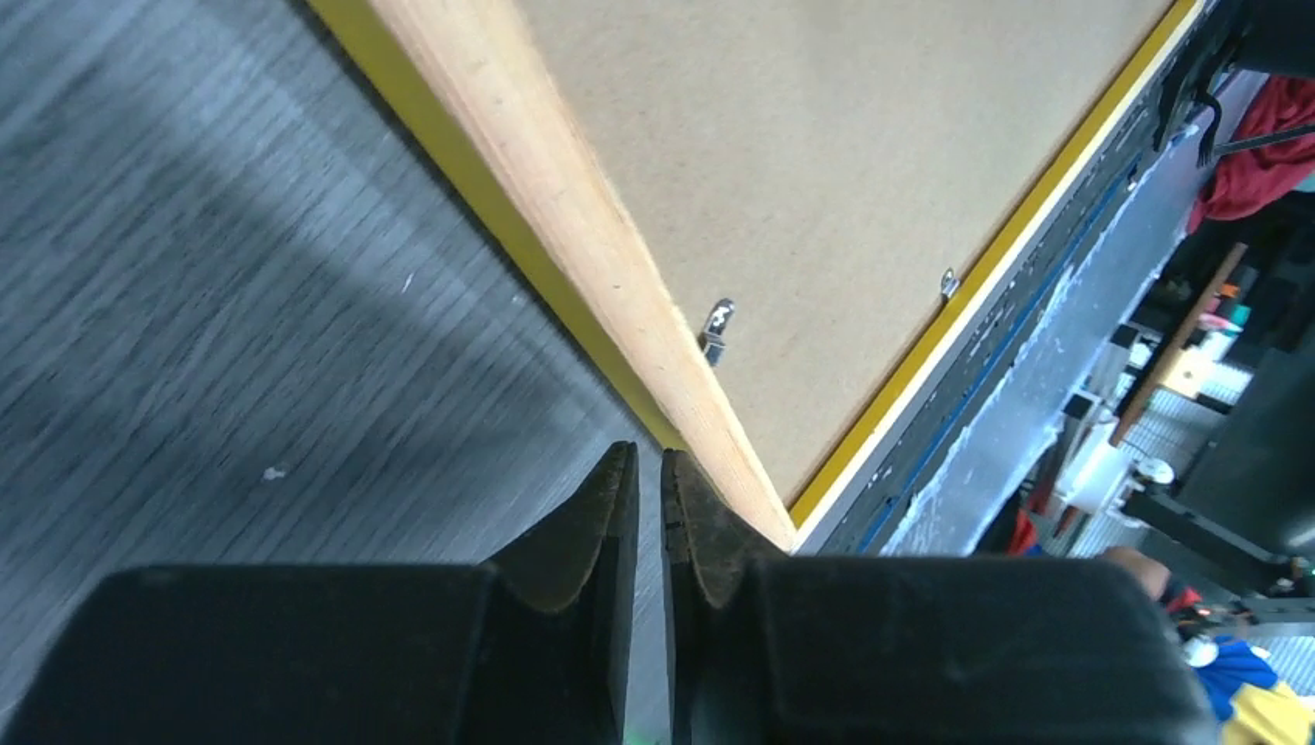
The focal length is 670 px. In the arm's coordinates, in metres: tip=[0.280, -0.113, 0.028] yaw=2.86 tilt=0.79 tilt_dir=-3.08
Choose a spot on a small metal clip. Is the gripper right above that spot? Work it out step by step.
Small metal clip: at (714, 326)
Where the gripper would land: (596, 421)
Gap right in the image ≈ 0.029 m
Gap up in the image ≈ 0.017 m
Image right, in the arm's axes = (cos(yaw), sin(yaw)) = (cos(2.86), sin(2.86)) = (-0.961, 0.278)
Image up, in the arm's axes = (-sin(yaw), cos(yaw)) = (-0.278, -0.961)
Move = gap right × image right + gap up × image up = 0.029 × (-0.961, 0.278) + 0.017 × (-0.278, -0.961) = (-0.033, -0.008) m
Target = tip + move = (0.280, -0.113) + (-0.033, -0.008) = (0.247, -0.121) m
Length of the move = √((-0.033)² + (-0.008)²) = 0.034 m
Lined up (within 0.02 m)? 0.034 ≥ 0.02, so no
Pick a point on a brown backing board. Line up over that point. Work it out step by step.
Brown backing board: at (824, 135)
Where the gripper would land: (596, 421)
Gap right in the image ≈ 0.065 m
Gap up in the image ≈ 0.055 m
Image right, in the arm's axes = (cos(yaw), sin(yaw)) = (cos(2.86), sin(2.86)) = (-0.961, 0.278)
Image up, in the arm's axes = (-sin(yaw), cos(yaw)) = (-0.278, -0.961)
Move = gap right × image right + gap up × image up = 0.065 × (-0.961, 0.278) + 0.055 × (-0.278, -0.961) = (-0.078, -0.035) m
Target = tip + move = (0.280, -0.113) + (-0.078, -0.035) = (0.202, -0.148) m
Length of the move = √((-0.078)² + (-0.035)²) = 0.085 m
Lined up to begin with (within 0.02 m)? 0.085 ≥ 0.02, so no
